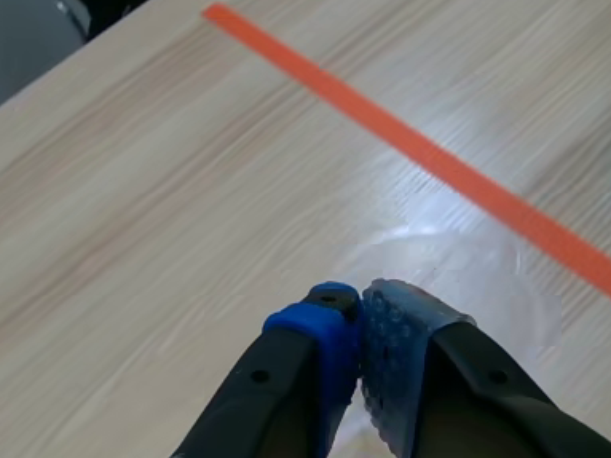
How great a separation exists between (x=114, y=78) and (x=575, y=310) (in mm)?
408

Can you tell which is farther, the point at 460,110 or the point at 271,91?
the point at 271,91

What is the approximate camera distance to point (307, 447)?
0.083m

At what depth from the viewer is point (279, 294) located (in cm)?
37.9

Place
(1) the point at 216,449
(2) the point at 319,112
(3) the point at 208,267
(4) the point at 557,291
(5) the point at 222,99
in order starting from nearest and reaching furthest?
(1) the point at 216,449, (4) the point at 557,291, (3) the point at 208,267, (2) the point at 319,112, (5) the point at 222,99

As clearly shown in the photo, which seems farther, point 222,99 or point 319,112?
point 222,99

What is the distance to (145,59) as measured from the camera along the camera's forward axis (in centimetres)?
54.7

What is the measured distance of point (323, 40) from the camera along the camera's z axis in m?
0.505

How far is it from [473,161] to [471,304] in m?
0.102

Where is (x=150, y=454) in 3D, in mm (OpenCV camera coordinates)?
(-86, 125, 339)

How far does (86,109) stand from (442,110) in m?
0.290

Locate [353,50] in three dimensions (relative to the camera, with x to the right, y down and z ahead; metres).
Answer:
(0.037, -0.135, 0.490)

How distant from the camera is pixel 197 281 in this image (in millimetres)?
400

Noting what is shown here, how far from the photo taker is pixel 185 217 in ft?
1.420

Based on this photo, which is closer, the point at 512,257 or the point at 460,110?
the point at 512,257

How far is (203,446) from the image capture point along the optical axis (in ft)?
0.198

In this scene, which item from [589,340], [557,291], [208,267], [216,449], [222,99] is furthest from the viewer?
[222,99]

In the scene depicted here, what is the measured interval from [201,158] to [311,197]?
0.096 meters

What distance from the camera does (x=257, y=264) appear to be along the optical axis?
1.299ft

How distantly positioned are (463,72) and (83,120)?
30.1 centimetres

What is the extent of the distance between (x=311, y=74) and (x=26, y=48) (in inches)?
29.49

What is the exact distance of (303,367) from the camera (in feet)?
0.248

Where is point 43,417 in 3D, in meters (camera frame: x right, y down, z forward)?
(-0.157, 0.113, 0.368)
